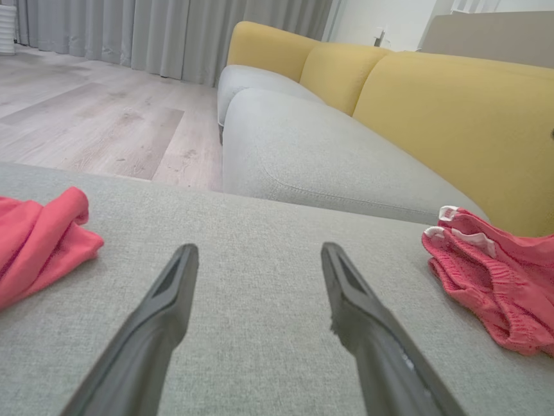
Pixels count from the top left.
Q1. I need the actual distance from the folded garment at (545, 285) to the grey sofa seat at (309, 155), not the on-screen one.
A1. 0.485 m

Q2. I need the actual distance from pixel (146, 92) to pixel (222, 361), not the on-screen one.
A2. 2.686 m

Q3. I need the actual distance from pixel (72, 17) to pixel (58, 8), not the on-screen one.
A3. 0.143 m

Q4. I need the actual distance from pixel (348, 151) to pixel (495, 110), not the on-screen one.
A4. 0.418 m

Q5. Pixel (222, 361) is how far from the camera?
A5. 0.171 m

